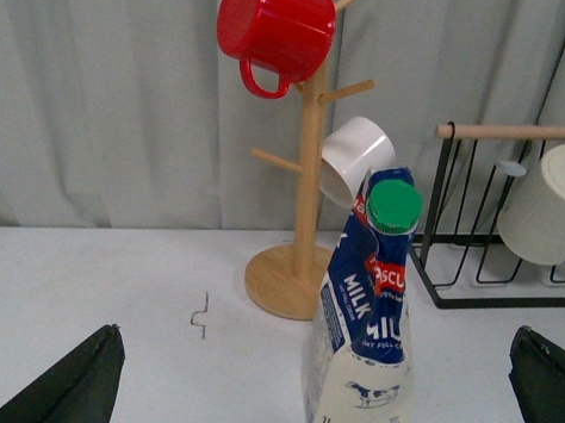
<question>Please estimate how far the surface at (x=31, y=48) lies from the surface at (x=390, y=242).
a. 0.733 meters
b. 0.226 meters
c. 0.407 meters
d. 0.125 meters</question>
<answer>c</answer>
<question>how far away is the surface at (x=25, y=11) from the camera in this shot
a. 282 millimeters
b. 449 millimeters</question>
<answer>b</answer>
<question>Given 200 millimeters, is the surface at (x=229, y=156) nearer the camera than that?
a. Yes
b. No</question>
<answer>b</answer>
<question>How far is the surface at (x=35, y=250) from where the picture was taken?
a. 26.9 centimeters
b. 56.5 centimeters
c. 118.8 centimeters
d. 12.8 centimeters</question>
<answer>b</answer>
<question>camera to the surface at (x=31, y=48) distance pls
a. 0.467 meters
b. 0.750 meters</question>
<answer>a</answer>
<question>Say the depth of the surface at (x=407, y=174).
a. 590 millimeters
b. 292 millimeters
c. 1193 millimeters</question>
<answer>b</answer>
